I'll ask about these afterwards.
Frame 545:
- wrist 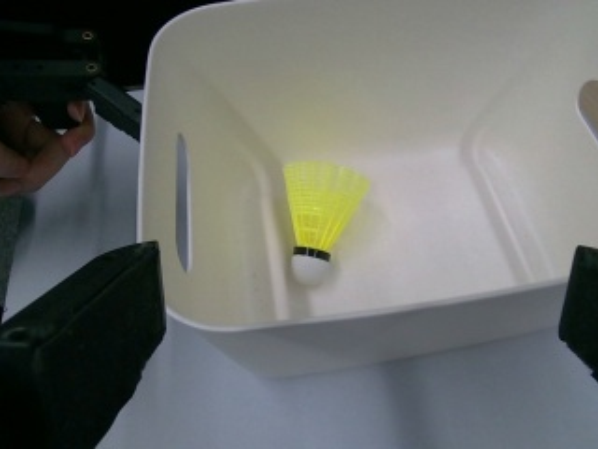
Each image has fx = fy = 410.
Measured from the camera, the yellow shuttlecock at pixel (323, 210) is 0.278 metres away.
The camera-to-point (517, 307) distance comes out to 0.168 metres.
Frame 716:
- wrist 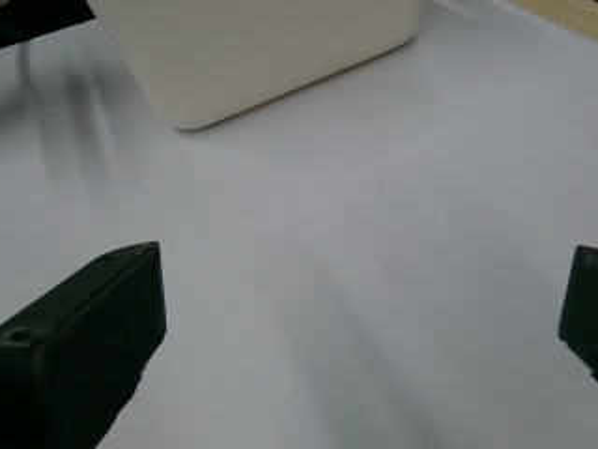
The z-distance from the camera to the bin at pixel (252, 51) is 0.294 metres.
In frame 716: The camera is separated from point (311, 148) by 0.298 metres.
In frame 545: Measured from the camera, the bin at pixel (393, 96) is 0.303 metres away.
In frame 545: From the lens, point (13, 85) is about 0.214 metres away.
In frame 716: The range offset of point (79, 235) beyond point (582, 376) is 0.110 metres.
